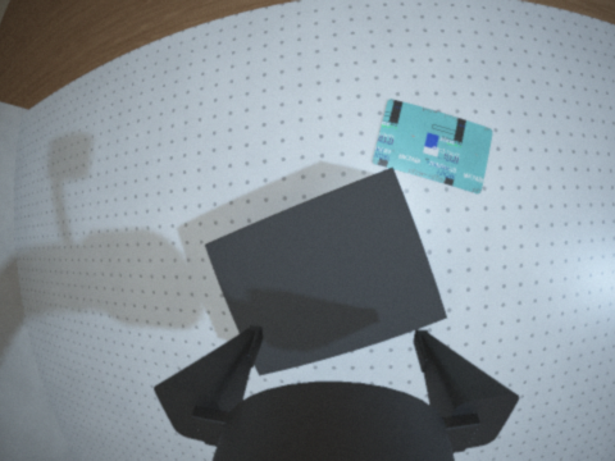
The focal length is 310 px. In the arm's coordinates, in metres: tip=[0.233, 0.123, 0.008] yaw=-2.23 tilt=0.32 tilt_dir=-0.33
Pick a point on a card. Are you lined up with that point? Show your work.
Card: at (433, 145)
Where the gripper would land: (343, 320)
Error right in the picture ≈ 0.062 m
Error up in the picture ≈ 0.120 m
Picture right, in the arm's axes = (cos(yaw), sin(yaw)) = (cos(-2.23), sin(-2.23)) = (-0.612, -0.790)
Picture up, in the arm's axes = (-sin(yaw), cos(yaw)) = (0.790, -0.612)
Move = error right × picture right + error up × picture up = 0.062 × (-0.612, -0.790) + 0.120 × (0.790, -0.612) = (0.057, -0.122) m
New position = tip + move = (0.233, 0.123) + (0.057, -0.122) = (0.290, 0.001) m
Distance to move = √(0.057² + (-0.122)²) = 0.135 m
Lined up (within 0.02 m)? 0.135 ≥ 0.02, so no
